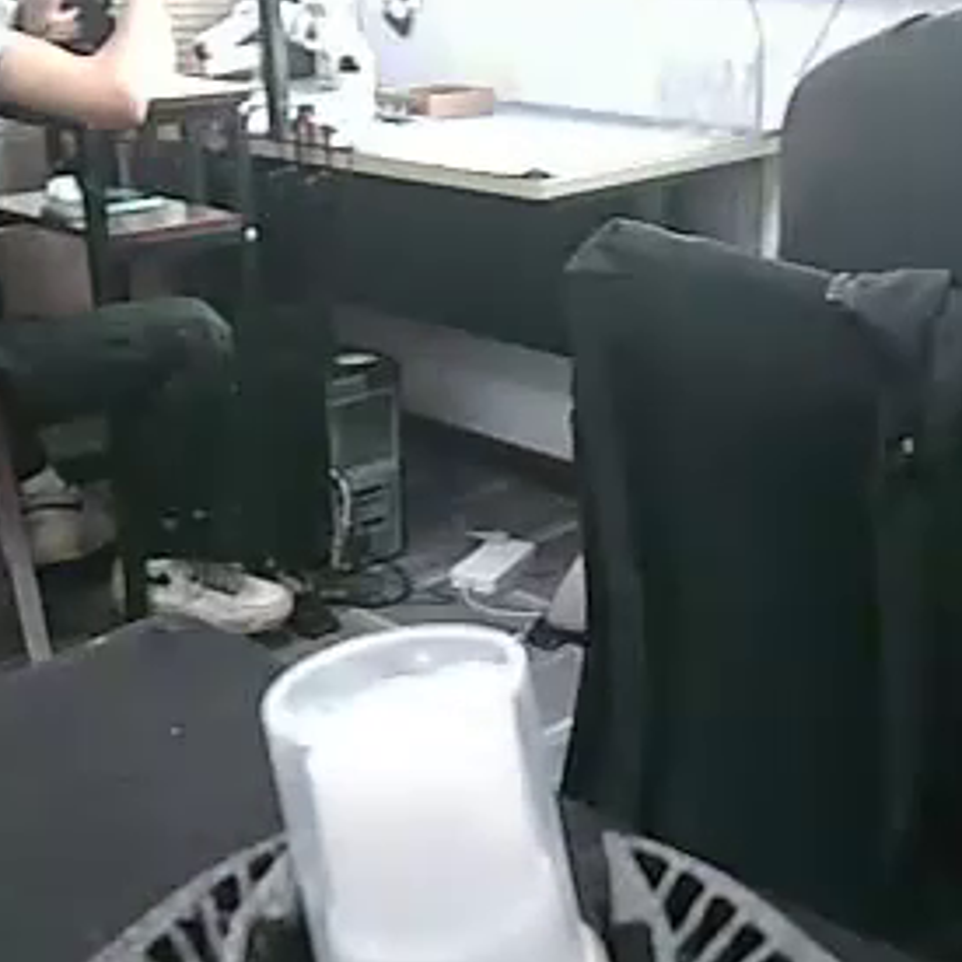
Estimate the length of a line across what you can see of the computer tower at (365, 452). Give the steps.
True size ≈ 30.5 cm
Endpoints: (362, 351), (369, 560)
Apparent size = √((369 - 362)² + (560 - 351)²) = 209 px
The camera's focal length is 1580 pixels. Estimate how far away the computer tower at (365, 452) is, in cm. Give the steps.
Distance = focal length · true size / apparent size = 1580 · 30.5 / 209 = 230.6 cm
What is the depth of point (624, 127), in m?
2.39
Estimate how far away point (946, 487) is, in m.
0.60
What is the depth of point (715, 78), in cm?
244.0
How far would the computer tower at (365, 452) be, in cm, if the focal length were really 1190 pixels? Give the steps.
Distance = focal length · true size / apparent size = 1190 · 30.5 / 209 = 173.7 cm
